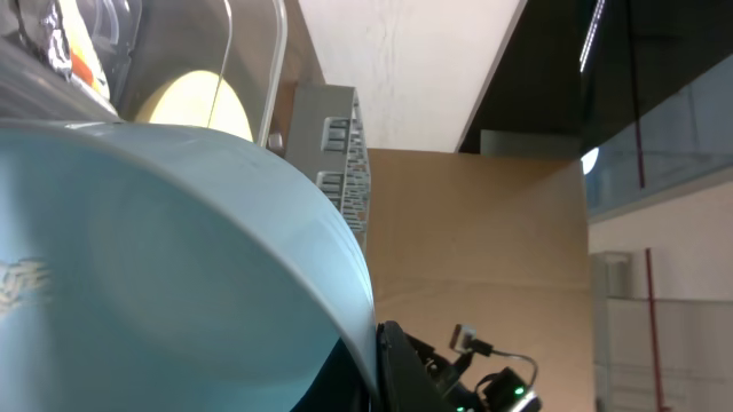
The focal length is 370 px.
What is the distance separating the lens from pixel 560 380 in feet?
3.384

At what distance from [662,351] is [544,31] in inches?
103.99

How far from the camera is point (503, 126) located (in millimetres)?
1094

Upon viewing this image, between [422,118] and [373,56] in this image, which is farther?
[422,118]

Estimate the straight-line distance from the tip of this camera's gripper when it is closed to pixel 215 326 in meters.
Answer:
0.074

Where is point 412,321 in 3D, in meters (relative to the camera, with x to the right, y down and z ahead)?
(0.129, 0.338, 1.100)

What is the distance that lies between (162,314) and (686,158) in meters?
2.629

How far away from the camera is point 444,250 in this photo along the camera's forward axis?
1.140 m

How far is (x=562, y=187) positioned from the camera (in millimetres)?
1150

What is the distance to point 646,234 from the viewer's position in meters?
2.411

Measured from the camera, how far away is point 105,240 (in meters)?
0.119

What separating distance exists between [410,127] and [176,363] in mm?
974

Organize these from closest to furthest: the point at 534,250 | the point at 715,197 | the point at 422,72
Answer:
the point at 422,72
the point at 534,250
the point at 715,197

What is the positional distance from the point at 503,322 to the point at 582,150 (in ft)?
1.955

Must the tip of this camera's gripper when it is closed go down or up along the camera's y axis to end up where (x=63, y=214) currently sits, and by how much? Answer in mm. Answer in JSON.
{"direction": "up", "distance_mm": 31}

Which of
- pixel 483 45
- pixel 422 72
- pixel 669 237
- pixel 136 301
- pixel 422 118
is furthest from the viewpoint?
pixel 669 237

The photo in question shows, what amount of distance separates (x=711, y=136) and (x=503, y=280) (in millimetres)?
1651

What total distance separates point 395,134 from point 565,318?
2.381 feet

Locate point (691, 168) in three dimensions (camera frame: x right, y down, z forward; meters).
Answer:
(1.743, -0.206, 1.992)

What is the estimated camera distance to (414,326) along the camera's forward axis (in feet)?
3.593

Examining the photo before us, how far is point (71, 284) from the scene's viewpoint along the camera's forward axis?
0.116 metres

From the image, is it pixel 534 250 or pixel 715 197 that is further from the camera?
pixel 715 197

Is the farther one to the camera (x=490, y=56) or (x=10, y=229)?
(x=490, y=56)

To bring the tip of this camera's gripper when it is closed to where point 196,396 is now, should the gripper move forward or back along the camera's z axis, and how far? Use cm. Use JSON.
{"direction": "forward", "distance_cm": 4.1}

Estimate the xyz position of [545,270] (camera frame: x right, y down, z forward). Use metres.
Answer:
(0.523, 0.189, 1.098)

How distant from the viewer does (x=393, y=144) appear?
118.1 cm

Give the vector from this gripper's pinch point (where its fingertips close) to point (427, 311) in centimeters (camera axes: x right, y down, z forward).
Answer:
(17.5, 27.8, 100.9)
